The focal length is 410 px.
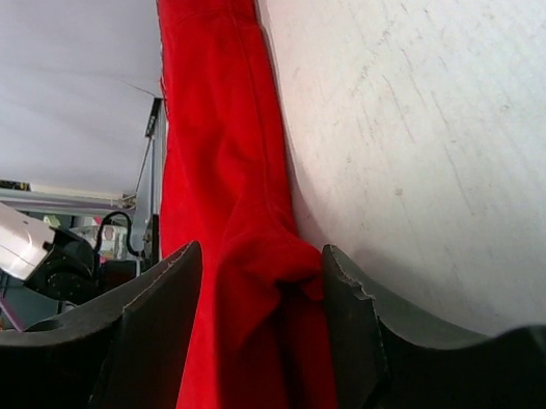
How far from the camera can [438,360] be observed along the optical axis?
0.046 m

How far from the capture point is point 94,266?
544mm

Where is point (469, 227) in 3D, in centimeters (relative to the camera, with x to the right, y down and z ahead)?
(5.2, 0.6, 10.6)

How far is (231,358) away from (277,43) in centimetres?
18.8

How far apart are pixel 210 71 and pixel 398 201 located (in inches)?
6.93

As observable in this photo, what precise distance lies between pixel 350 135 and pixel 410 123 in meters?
0.035

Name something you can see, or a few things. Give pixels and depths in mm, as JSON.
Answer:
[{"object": "red trousers", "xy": [217, 107], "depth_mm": 249}]

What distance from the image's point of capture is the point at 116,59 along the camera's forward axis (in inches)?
24.86

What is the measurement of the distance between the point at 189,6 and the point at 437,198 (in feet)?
0.822

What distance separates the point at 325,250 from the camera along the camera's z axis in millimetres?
138

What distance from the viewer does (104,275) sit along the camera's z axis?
1.781 feet

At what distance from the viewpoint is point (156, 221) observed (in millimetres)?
603

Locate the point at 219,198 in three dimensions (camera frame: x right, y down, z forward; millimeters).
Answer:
(-29, -3, 220)

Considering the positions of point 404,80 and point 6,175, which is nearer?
point 404,80

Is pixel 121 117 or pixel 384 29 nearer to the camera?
pixel 384 29

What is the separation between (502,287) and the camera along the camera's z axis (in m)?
0.095

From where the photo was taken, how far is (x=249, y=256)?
158mm

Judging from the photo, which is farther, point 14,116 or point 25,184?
point 25,184
